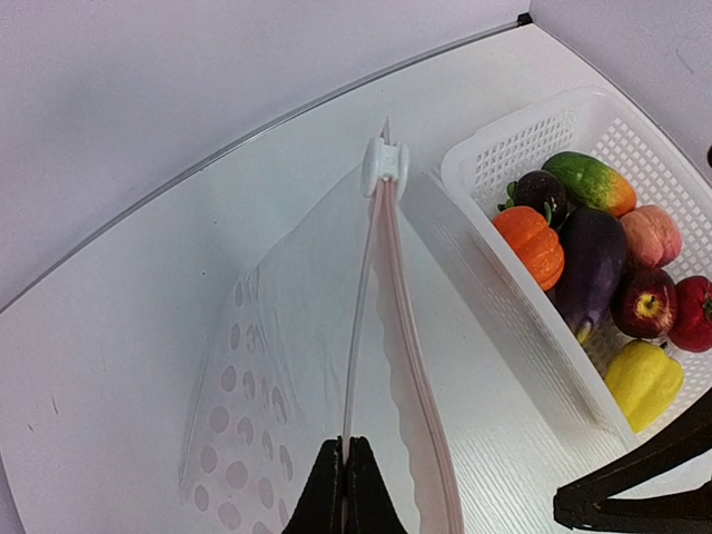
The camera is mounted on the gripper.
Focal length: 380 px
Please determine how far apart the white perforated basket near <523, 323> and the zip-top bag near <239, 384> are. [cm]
Approximately 28.9 centimetres.
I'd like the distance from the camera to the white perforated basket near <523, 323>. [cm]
Somewhere near 34.6 centimetres.
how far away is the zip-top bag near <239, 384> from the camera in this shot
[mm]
Approximately 353 millimetres.
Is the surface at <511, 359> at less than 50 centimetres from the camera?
Yes.
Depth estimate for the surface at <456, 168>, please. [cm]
It's roughly 32.0 centimetres from the lens.
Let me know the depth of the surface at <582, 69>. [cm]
The camera is 48.8 centimetres from the surface at <582, 69>.
